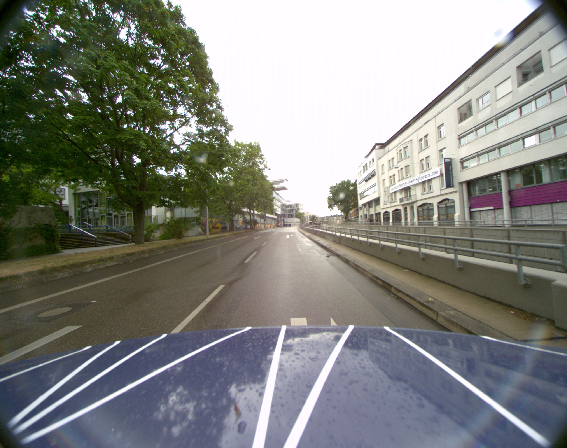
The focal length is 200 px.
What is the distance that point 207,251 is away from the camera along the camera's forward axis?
13199mm

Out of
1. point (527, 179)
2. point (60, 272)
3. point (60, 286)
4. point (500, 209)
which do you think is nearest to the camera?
point (60, 286)

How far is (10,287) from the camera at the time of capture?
5.67 metres

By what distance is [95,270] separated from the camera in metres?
7.86

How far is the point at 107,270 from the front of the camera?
8.22 meters

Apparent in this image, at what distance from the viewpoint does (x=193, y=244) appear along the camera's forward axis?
53.9 feet

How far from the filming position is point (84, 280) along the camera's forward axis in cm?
685

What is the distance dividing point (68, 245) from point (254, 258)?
1948 centimetres

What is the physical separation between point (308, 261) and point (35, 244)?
62.3 feet

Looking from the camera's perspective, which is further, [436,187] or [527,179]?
[436,187]

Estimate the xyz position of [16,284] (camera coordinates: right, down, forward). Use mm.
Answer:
(-8108, 1744, 6020)

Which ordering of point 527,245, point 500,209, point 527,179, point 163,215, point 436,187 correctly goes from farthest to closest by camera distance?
point 163,215 → point 436,187 → point 527,179 → point 500,209 → point 527,245

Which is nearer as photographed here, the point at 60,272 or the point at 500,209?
the point at 60,272

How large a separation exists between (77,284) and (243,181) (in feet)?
67.7

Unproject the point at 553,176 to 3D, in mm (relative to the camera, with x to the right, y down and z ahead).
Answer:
(23855, -4382, 17671)

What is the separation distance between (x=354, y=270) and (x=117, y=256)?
1106 centimetres

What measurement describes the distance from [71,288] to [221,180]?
26458 mm

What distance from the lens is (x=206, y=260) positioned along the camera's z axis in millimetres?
9871

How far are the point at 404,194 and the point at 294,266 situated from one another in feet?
123

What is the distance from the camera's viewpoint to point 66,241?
18.5 meters

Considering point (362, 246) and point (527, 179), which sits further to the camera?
point (527, 179)

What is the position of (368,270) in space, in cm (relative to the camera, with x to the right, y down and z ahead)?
(251, 133, 595)

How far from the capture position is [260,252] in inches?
458
